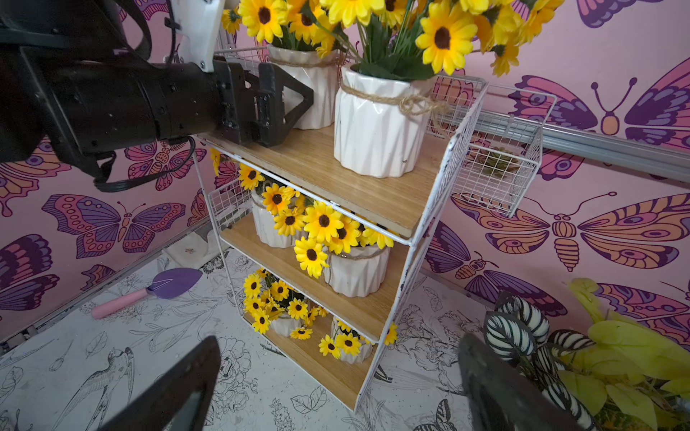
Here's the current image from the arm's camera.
Is the shelves at pixel (x=358, y=186) out past 44 cm from the camera?
No
the surface at (x=227, y=66) vs the surface at (x=612, y=58), which is further away
Reply in plain English.
The surface at (x=612, y=58).
Is the surface at (x=247, y=222) or the surface at (x=321, y=89) the nearer one? Reply in plain English.
Should be the surface at (x=321, y=89).
Compute the depth of the surface at (x=122, y=135) in camera coordinates. Reply in plain English.
17.7 cm.
In this picture, how far from the camera is the surface at (x=515, y=22)? Reply in plain English.
The depth is 15.0 cm.
distance from camera to the surface at (x=66, y=202)? Reply in plain English.
Estimated at 53.8 cm.
